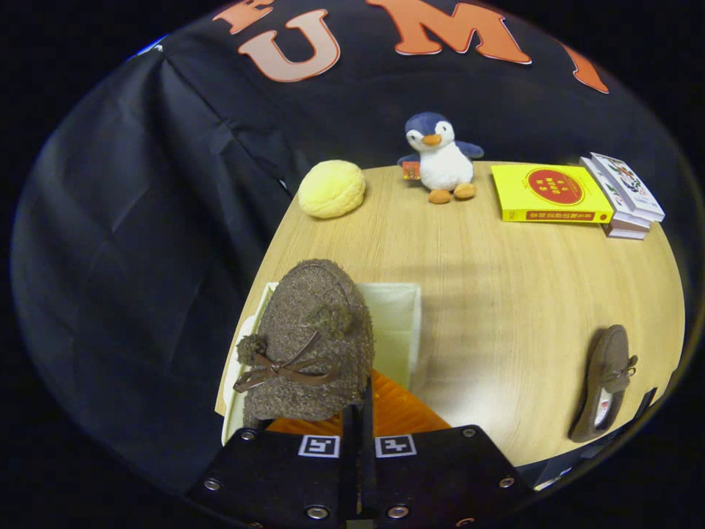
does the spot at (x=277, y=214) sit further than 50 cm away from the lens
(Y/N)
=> Y.
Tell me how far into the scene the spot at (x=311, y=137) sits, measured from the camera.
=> 76.2 cm.
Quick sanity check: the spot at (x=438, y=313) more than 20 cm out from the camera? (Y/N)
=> Y.
